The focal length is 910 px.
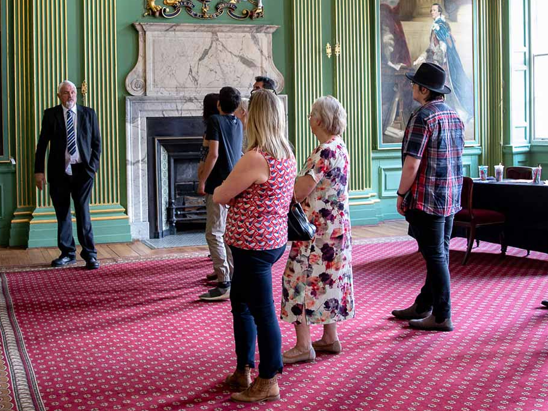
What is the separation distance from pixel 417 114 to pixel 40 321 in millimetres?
2430

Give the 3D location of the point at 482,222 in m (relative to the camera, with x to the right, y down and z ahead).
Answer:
(1.61, 0.13, 7.04)

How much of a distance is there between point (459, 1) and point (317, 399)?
302 inches

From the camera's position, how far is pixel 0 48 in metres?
8.34

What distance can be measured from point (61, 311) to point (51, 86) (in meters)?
3.58

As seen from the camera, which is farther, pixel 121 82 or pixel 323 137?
pixel 121 82

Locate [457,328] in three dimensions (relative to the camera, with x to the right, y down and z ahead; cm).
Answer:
(99, 66, 489)

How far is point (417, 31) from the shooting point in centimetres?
1022

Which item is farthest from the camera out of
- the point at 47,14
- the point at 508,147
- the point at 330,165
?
the point at 508,147

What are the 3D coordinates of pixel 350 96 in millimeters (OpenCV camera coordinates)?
(839, -1191, 9947)

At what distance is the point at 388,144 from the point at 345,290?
6283 mm

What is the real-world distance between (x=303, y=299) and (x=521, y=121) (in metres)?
7.14

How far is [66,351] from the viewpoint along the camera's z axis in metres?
4.49

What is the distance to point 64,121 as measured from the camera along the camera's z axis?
6953mm

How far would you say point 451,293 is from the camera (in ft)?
19.6

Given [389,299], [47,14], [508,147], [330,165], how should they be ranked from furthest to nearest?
[508,147], [47,14], [389,299], [330,165]

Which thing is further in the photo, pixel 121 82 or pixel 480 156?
pixel 480 156

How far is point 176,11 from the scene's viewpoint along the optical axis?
9.04 metres

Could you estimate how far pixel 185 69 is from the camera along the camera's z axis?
910cm

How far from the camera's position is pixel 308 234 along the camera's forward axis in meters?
3.65

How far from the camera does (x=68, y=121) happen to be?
22.8 ft

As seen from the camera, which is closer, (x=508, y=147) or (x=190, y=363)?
(x=190, y=363)

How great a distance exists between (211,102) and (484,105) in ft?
18.5
